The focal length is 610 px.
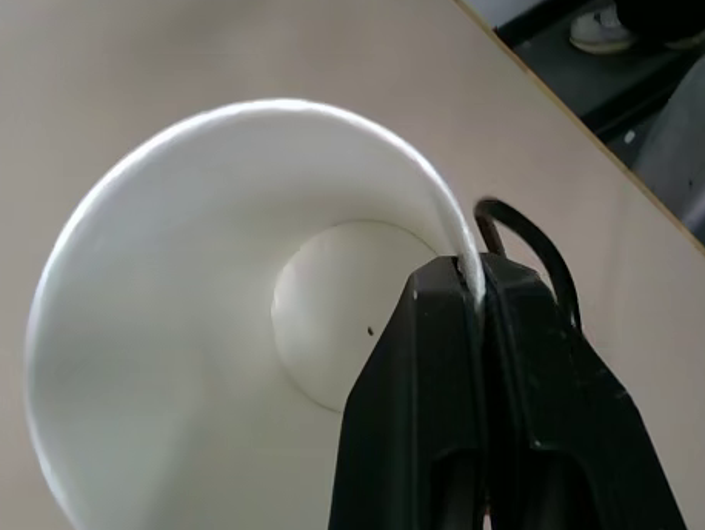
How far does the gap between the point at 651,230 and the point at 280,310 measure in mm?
211

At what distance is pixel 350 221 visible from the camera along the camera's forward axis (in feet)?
0.458

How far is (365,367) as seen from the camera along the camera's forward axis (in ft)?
0.229

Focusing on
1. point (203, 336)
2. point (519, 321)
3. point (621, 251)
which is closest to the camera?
point (519, 321)

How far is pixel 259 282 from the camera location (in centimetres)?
14.5

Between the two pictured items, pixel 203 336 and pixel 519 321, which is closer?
pixel 519 321

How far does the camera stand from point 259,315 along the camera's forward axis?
0.485ft

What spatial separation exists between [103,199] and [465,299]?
0.176 ft

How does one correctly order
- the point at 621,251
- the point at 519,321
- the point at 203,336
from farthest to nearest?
the point at 621,251 → the point at 203,336 → the point at 519,321

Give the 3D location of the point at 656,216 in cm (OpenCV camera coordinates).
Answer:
(14.9, -2.4, 28.5)

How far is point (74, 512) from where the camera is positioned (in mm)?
88

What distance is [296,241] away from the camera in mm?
144

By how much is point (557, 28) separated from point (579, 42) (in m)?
0.071

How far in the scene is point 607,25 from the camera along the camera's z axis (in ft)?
3.264

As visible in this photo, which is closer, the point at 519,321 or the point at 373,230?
the point at 519,321

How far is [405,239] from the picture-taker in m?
0.135

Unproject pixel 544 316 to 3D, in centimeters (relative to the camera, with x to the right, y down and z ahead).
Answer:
(2.3, 0.6, 7.1)

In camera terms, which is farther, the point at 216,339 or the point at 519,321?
the point at 216,339

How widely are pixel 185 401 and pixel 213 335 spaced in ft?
0.058

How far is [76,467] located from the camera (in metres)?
0.093

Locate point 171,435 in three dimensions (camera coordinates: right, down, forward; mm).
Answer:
(-32, 30, 112)
